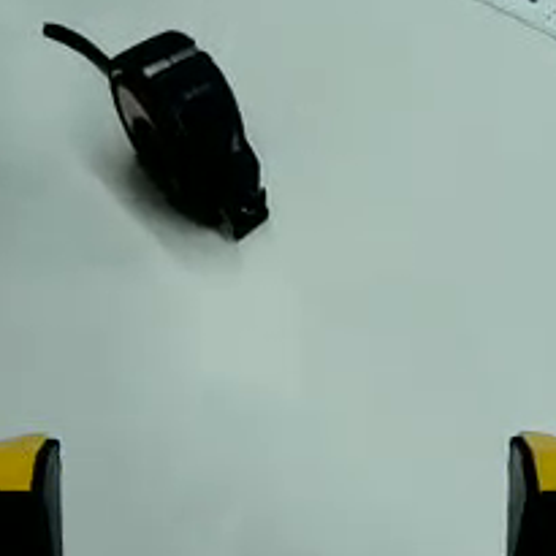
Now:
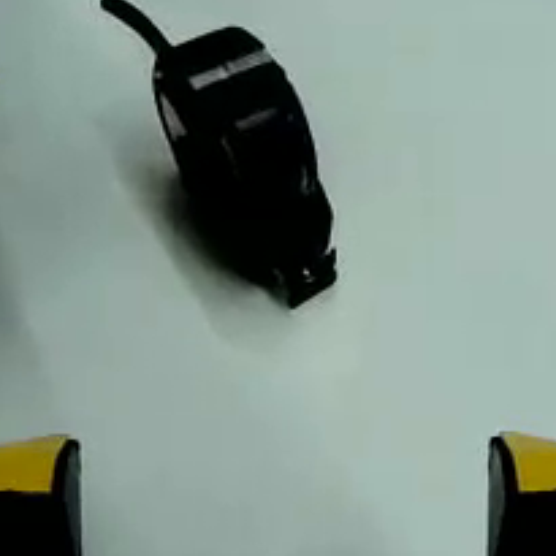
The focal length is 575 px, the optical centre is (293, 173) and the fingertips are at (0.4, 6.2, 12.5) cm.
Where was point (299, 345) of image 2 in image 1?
[247, 283]
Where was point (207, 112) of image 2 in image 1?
[160, 92]
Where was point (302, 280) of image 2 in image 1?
[242, 216]
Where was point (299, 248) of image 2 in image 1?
[236, 192]
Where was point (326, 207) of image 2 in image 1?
[254, 159]
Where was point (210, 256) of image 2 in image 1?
[166, 208]
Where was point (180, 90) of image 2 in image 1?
[136, 80]
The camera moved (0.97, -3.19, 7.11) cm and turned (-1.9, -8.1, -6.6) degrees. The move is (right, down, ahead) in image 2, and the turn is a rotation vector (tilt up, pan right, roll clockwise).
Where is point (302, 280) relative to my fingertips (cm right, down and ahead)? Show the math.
Match in image 1: (242, 216)
Lens distortion: small
With the camera's turn undone = (242, 216) rotated by (1.9, 8.1, 6.6) degrees = (320, 195)
Shift in y = 195 - 280 = -85 px
Pixels from centre = 195 - 173 = 22 px
Depth = (focal length * move down - pixels from centre * move ahead) / shift = (575 * (-3.19) - 22 * 7.11) / (-85) = (-1834.25 - 156.42) / (-85) = -1990.67 / (-85) = 23.4 cm
Right of the camera = (x - centre x) * depth / focal length = (302 - 293) * 23.4 / 575 = 0.4 cm
Down from the camera = (y - centre y) * depth / focal length = (280 - 173) * 23.4 / 575 = 4.4 cm
Offset = (right, down, depth) - fingertips = (0.4, 4.4, 23.4) - (0.4, 6.2, 12.5) = (0.0, -1.8, 10.9) cm
Would the fingertips close on that exact spot? no
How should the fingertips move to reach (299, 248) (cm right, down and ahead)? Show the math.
Match in image 1: (236, 192)
Lens distortion: small
With the camera's turn undone = (236, 192) rotated by (1.9, 8.1, 6.6) degrees = (317, 171)
Shift in y = 171 - 248 = -77 px
Pixels from centre = 171 - 173 = -2 px
Depth = (focal length * move down - pixels from centre * move ahead) / shift = (575 * (-3.19) - (-2) * 7.11) / (-77) = (-1834.25 - (-14.22)) / (-77) = -1820.03 / (-77) = 23.6 cm
Right of the camera = (x - centre x) * depth / focal length = (299 - 293) * 23.6 / 575 = 0.2 cm
Down from the camera = (y - centre y) * depth / focal length = (248 - 173) * 23.6 / 575 = 3.1 cm
Offset = (right, down, depth) - fingertips = (0.2, 3.1, 23.6) - (0.4, 6.2, 12.5) = (-0.2, -3.1, 11.1) cm
Would the fingertips close on that exact spot? no
